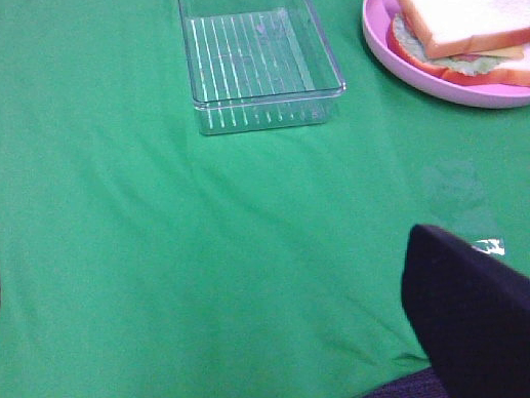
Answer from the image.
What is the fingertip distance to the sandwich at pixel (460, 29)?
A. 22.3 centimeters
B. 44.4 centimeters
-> B. 44.4 centimeters
